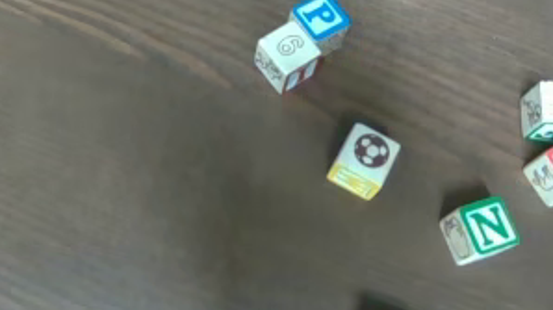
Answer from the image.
The camera depth at the spot at pixel (251, 279) is 355mm.
The camera depth at the spot at pixel (136, 78) is 390mm.
The camera depth at the spot at pixel (69, 38) is 395mm.
